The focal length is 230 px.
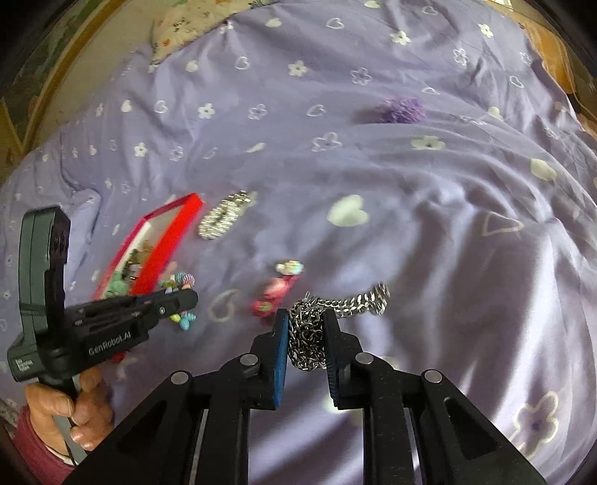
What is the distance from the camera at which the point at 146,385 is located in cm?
14.8

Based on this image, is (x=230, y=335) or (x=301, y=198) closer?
(x=230, y=335)

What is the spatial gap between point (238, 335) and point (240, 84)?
0.551m

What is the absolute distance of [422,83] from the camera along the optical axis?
0.331 metres

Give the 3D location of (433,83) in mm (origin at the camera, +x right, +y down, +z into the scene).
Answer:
(272, -363, 321)

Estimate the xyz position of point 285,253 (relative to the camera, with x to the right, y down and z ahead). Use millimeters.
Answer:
(-16, -2, 209)

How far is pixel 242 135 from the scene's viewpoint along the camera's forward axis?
435mm

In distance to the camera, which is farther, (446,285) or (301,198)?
(301,198)

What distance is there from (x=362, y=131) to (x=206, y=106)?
1.346 ft

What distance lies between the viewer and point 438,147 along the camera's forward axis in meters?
0.211

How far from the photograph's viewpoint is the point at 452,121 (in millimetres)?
247

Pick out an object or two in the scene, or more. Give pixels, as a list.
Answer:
- dark red sleeve (36, 452)
- bunched silver chain (338, 310)

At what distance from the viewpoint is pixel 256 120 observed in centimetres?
44.3

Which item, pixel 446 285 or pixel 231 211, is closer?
pixel 446 285

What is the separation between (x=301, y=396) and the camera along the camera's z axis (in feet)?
0.383

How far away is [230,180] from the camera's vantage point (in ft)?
1.151

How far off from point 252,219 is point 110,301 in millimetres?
180

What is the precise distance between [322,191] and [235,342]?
17.0 cm
